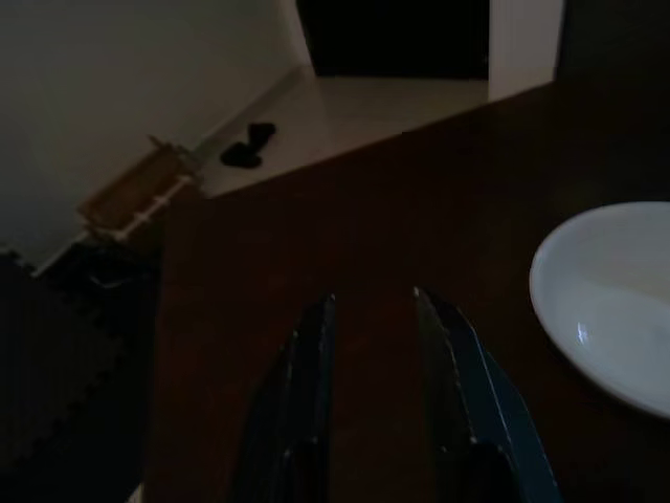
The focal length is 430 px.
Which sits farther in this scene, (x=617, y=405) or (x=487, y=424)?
(x=617, y=405)

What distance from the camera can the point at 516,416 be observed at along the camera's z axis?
0.225 ft

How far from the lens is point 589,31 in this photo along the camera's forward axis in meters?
0.824

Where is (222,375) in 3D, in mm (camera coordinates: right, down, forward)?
(-84, 91, 309)

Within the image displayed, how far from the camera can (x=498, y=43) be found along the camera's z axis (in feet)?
2.828

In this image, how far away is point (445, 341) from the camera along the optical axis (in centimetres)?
8.2

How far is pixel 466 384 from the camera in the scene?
0.073 metres

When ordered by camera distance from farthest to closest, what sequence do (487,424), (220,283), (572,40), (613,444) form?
(572,40) > (220,283) > (613,444) > (487,424)

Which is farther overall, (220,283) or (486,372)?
(220,283)

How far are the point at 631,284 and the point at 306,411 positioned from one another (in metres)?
0.281

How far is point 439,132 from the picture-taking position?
0.479 m

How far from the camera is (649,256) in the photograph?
10.73 inches

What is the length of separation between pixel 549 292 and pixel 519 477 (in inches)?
8.70

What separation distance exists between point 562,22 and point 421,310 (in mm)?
930

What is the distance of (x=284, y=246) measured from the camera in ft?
1.311

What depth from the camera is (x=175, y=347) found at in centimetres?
34.0

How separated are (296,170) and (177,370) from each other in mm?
258

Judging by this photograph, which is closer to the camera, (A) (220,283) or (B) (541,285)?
(B) (541,285)

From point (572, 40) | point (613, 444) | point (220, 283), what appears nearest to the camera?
point (613, 444)

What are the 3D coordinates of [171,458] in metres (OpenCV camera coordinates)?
(-0.107, 0.133, 0.271)

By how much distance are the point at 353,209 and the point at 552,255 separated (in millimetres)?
195

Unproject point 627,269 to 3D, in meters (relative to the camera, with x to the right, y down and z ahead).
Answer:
(0.188, 0.013, 0.274)

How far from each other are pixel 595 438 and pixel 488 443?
20.6 centimetres
